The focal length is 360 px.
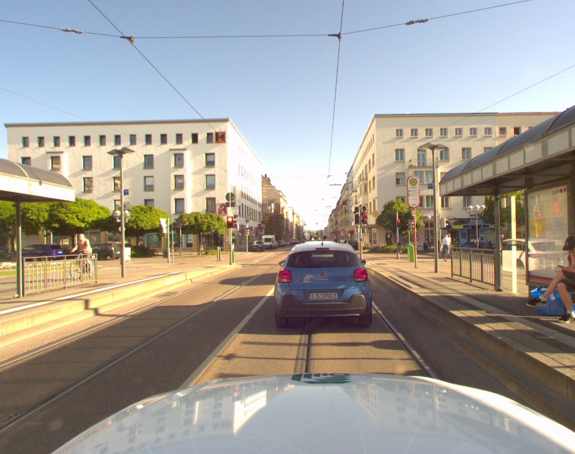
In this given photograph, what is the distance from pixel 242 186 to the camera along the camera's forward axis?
193ft

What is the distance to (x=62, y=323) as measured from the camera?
693 centimetres

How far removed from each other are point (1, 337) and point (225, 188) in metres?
44.4

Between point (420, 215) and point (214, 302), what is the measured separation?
35158 mm

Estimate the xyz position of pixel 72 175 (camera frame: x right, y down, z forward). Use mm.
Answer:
(-28872, -6771, 51370)

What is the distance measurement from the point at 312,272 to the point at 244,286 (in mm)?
6298

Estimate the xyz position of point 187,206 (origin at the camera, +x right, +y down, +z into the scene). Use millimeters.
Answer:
(-13276, -2732, 49622)

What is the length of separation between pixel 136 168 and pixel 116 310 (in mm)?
46207

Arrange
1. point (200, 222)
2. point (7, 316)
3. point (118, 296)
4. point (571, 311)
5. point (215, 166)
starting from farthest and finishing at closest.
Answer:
point (215, 166) → point (200, 222) → point (118, 296) → point (7, 316) → point (571, 311)

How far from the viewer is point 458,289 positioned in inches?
313

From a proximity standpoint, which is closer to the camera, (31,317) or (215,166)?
(31,317)

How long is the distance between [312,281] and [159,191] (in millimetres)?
48003

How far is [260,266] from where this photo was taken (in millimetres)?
21593

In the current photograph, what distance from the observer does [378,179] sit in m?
47.6

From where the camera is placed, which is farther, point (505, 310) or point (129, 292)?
point (129, 292)

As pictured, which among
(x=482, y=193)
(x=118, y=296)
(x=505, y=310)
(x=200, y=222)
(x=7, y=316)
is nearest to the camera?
(x=505, y=310)

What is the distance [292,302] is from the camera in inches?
232

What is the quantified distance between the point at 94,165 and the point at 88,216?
48.1ft

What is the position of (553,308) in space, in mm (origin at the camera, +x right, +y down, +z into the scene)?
(4111, 1246, 5170)

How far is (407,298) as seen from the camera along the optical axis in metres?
7.95

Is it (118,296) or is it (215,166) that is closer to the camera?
(118,296)

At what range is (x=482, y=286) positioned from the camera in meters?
8.57

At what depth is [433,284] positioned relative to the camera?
887 centimetres
